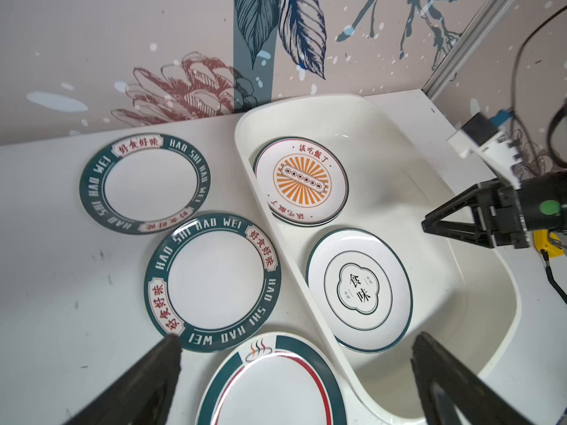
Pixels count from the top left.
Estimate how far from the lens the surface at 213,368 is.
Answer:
Approx. 30.7 centimetres.
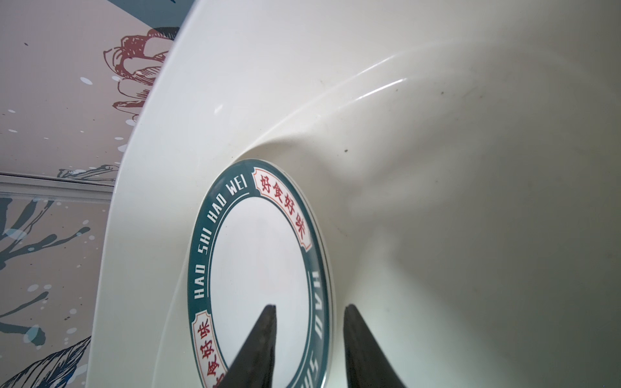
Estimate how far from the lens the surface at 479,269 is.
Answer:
Approx. 8.8 centimetres.
